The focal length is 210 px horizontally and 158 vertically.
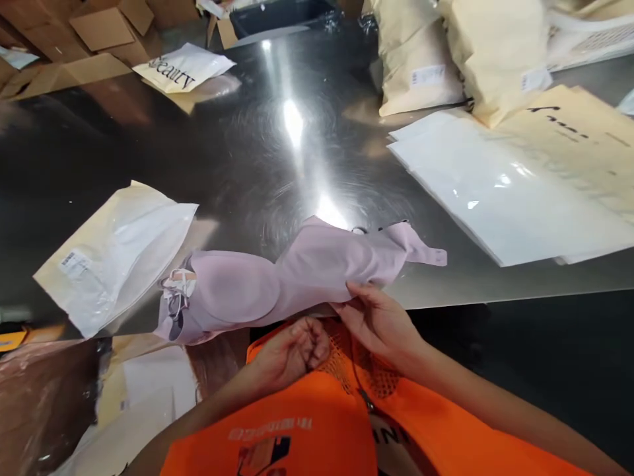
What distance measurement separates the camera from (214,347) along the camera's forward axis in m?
0.49

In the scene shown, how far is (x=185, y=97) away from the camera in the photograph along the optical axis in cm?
57.7

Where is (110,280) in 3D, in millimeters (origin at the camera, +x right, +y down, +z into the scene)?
(-363, 103, 292)

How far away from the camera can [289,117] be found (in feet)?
12.01

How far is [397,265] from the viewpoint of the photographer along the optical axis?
0.32m

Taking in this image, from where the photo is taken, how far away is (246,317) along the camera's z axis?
0.969 ft

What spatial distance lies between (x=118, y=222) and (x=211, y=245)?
190 mm

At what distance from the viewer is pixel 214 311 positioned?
30.4 centimetres

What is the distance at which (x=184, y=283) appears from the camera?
0.33 m

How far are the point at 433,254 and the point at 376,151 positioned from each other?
510mm

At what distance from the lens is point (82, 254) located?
32.6 cm

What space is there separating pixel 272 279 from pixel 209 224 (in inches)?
9.67

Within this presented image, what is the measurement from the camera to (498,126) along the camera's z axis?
1.602 feet

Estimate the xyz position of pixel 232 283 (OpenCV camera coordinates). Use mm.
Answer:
(-132, 95, 305)

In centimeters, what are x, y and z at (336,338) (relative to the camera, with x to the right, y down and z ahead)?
(2.5, 21.3, 35.8)

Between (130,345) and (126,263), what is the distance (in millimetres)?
530
